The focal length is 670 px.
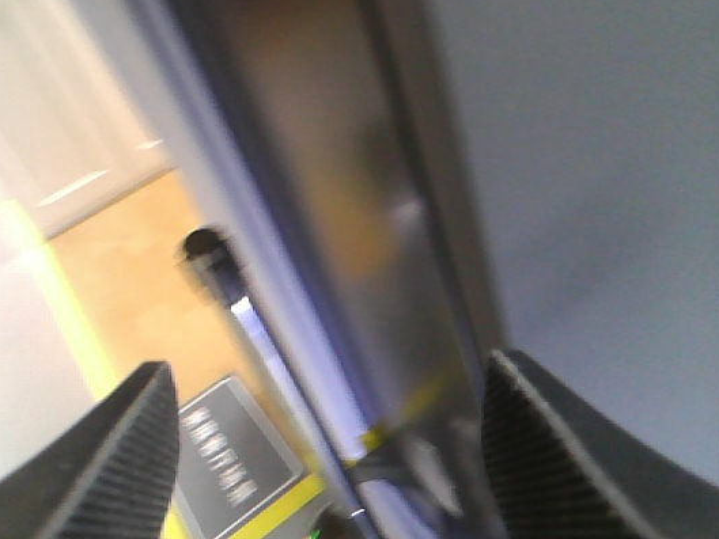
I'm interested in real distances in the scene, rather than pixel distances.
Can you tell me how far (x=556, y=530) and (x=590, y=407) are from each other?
0.056 ft

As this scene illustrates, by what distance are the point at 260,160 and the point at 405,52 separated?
570 millimetres

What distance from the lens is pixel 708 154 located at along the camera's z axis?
75.2cm

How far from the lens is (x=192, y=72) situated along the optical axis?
0.78 meters

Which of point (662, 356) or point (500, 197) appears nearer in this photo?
point (500, 197)

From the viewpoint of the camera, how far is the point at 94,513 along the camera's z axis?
81 mm

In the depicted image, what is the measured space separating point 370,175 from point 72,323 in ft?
6.64

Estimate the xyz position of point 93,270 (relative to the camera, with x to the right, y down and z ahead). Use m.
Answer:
(-1.058, 0.006, 2.659)

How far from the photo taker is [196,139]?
104.5cm

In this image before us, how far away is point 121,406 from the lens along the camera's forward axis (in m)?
0.10

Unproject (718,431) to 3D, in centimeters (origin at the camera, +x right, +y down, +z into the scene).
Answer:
(55.4, 24.8, 109.8)

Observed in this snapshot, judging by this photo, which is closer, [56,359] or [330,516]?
[330,516]

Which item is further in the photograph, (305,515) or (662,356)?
(305,515)

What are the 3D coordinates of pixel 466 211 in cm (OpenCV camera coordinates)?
(9.4, -5.1, 59.2)

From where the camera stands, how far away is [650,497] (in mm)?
76

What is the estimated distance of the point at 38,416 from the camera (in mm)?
2131

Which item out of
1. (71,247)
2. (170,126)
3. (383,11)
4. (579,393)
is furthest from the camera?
(71,247)

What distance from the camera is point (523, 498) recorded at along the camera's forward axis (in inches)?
4.18

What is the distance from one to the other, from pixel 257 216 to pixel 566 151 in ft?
2.32

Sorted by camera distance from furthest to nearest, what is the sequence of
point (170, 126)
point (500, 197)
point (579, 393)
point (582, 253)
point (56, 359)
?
point (56, 359) > point (170, 126) > point (579, 393) > point (582, 253) > point (500, 197)

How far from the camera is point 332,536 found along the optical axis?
1479 millimetres

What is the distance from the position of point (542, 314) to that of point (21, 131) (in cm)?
263.5

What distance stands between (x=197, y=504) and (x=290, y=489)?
246mm
